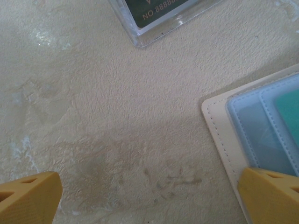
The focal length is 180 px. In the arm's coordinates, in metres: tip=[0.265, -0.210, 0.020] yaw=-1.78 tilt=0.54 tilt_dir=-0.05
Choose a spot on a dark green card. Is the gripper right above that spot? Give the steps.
Dark green card: at (154, 11)
Spot straight below the gripper: (150, 173)
Offset right in the picture ≈ 0.003 m
Offset up in the picture ≈ 0.083 m
Picture right, in the arm's axes = (cos(yaw), sin(yaw)) = (cos(-1.78), sin(-1.78)) = (-0.208, -0.978)
Picture up, in the arm's axes = (-sin(yaw), cos(yaw)) = (0.978, -0.208)
Move = offset right · picture right + offset up · picture up = 0.003 · (-0.208, -0.978) + 0.083 · (0.978, -0.208) = (0.081, -0.020) m
Goal = tip + move = (0.265, -0.210) + (0.081, -0.020) = (0.346, -0.230) m
Length of the move = √(0.081² + (-0.020)²) = 0.083 m
Lined up (within 0.02 m)? 0.083 ≥ 0.02, so no
